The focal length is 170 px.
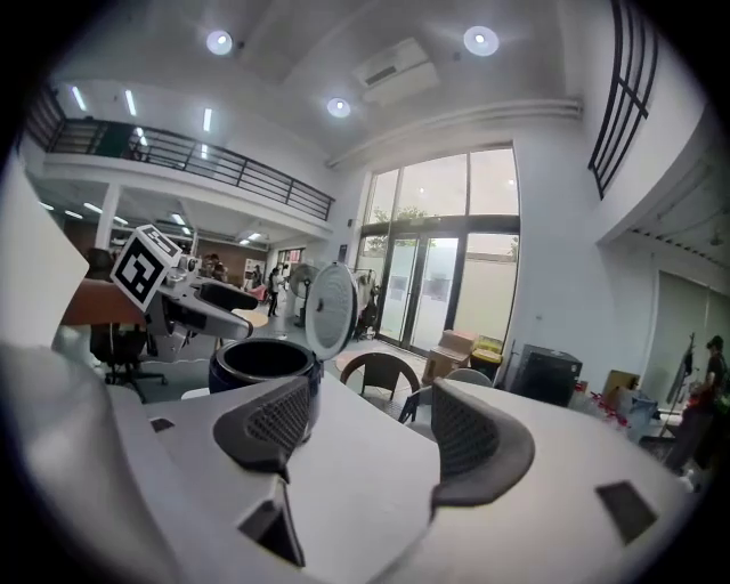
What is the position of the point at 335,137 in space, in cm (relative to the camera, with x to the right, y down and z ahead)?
(-110.4, -510.6, 434.0)

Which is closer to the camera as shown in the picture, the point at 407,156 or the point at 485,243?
the point at 485,243

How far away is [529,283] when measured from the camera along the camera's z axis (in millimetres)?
2254

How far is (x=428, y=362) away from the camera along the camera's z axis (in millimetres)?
2615

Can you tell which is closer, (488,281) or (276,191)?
(488,281)

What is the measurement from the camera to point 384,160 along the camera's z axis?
4345 mm

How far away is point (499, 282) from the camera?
9.282 feet

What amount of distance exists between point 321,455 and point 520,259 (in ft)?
11.617

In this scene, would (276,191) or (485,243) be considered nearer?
(485,243)

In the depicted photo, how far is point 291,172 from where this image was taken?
443.7 cm

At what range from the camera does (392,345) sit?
425.6 cm

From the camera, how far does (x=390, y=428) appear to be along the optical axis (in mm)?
536

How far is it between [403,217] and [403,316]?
2.574 metres

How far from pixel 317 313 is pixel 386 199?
510.6 centimetres

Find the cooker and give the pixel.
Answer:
[258,366]

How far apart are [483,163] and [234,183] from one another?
6.180 metres

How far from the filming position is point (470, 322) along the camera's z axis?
3138mm

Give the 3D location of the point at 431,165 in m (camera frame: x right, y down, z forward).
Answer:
(1.619, -3.478, 3.822)
